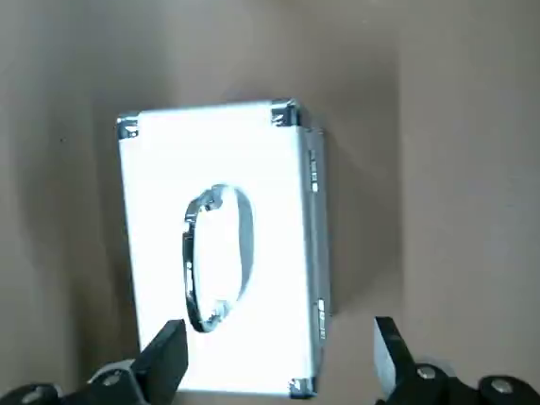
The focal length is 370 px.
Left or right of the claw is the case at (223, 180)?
Left.
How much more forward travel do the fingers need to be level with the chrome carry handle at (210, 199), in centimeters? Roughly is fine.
14cm.
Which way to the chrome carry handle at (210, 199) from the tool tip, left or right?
Left.
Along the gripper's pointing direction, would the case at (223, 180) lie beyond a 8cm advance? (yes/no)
Yes.
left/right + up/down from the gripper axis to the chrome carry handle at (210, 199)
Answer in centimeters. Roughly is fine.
Left: 6cm, up: 4cm.
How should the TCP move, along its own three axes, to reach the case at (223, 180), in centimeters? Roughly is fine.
Left: 6cm, up: 5cm, forward: 14cm.
